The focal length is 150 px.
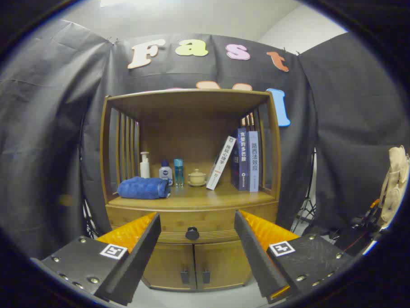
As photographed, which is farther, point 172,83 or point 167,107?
point 172,83

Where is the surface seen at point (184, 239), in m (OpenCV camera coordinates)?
(-0.057, 0.287, 0.364)

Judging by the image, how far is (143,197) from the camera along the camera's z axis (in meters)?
0.44

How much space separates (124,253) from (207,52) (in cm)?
116.0

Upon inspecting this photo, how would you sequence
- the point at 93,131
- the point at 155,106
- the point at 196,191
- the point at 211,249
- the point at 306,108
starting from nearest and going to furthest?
1. the point at 211,249
2. the point at 155,106
3. the point at 196,191
4. the point at 93,131
5. the point at 306,108

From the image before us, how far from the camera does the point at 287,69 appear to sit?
2.939 feet

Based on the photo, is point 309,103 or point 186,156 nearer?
point 186,156

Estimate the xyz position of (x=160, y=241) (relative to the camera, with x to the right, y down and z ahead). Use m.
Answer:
(-0.131, 0.302, 0.356)

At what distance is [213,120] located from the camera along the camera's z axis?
757 millimetres

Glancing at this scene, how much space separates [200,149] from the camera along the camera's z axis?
75.0 cm

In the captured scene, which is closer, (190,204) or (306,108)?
(190,204)

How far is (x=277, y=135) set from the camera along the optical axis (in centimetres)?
41.3

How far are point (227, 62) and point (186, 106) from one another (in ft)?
2.06

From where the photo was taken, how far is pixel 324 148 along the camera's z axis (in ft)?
2.86

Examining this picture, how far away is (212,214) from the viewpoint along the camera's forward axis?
0.38 metres

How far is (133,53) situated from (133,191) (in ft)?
3.47

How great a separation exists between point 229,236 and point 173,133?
1.940 feet

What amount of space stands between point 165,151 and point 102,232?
740 mm

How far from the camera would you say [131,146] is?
617mm

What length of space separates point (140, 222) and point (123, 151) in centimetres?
49.0

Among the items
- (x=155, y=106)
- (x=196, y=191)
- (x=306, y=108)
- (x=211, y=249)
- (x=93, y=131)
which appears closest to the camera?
(x=211, y=249)

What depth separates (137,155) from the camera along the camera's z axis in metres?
0.68

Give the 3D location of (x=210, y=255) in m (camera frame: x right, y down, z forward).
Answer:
(0.022, 0.373, 0.367)
